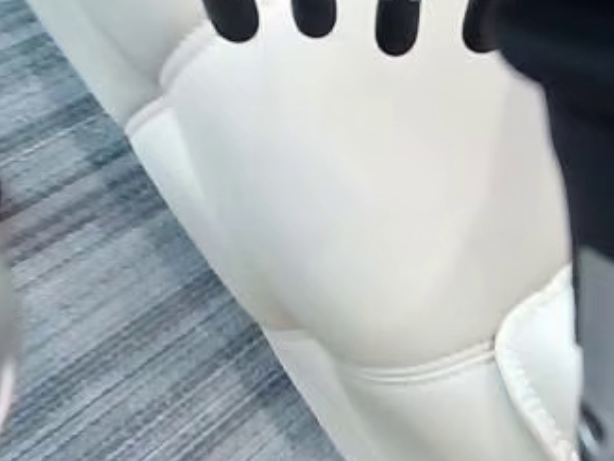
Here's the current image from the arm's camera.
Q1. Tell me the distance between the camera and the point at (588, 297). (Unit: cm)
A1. approx. 6.2 centimetres

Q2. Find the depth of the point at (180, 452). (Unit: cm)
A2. approx. 59.5 centimetres

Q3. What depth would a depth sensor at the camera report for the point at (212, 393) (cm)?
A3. approx. 60.7 centimetres

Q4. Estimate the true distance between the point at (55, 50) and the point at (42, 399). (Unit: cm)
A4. approx. 32.9 centimetres

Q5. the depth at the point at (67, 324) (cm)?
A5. approx. 57.5 centimetres

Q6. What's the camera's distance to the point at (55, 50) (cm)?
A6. approx. 59.0 centimetres

